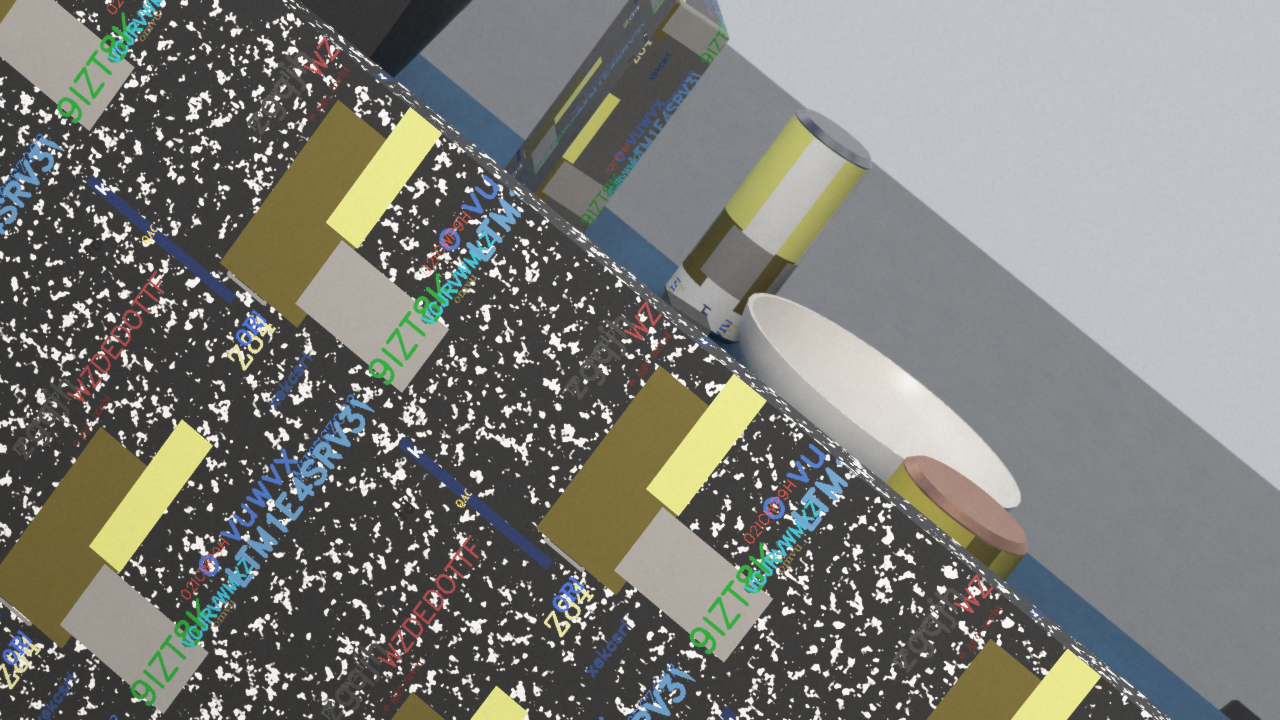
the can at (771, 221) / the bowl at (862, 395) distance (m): 0.12
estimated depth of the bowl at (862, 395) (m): 2.90
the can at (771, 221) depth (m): 2.87
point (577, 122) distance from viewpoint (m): 2.71
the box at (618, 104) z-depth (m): 2.69
